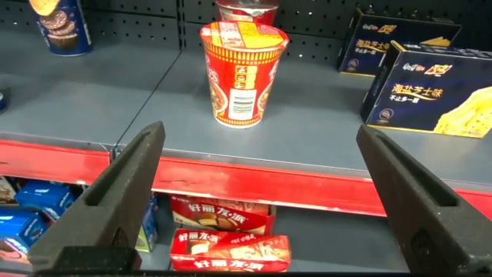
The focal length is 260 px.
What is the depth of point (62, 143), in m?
0.29
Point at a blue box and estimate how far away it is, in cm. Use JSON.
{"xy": [23, 227], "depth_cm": 49.5}
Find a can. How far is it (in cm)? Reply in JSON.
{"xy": [244, 45], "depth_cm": 25.9}
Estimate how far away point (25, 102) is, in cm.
33.3
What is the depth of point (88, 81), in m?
0.38
